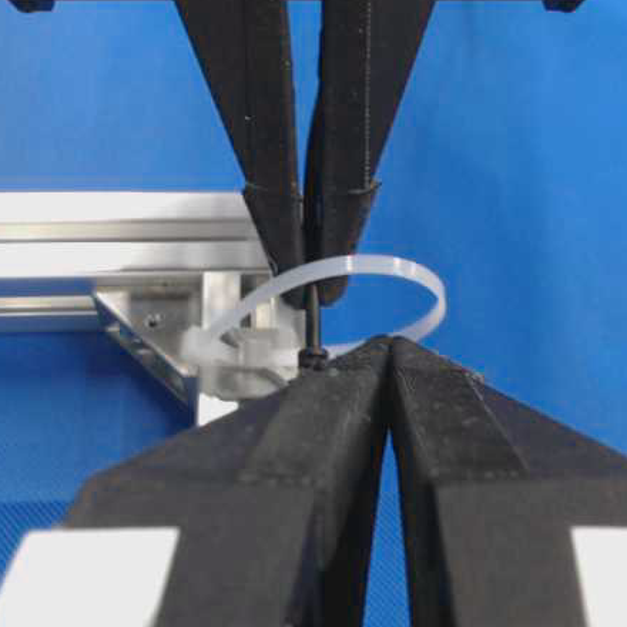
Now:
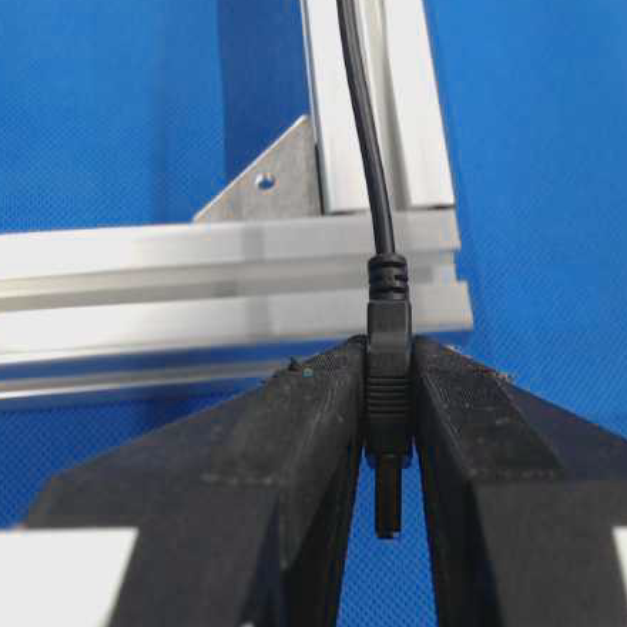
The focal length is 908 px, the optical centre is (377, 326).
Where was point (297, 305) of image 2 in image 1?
out of view
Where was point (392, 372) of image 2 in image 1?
moved
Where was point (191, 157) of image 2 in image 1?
out of view
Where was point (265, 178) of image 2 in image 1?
out of view
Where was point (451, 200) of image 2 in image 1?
out of view
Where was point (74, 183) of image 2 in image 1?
out of view
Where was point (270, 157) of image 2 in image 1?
out of view
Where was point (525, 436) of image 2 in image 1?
on the gripper
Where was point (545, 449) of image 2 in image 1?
on the gripper
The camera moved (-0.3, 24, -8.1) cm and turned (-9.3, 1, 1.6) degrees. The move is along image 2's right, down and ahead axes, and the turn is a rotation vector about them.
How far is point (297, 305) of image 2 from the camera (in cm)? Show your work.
Same point in image 1: out of view, so can't triangulate
Depth ~ 18.1 cm
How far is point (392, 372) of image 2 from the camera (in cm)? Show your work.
Same point in image 1: it moved, so can't triangulate
Depth ~ 14.8 cm
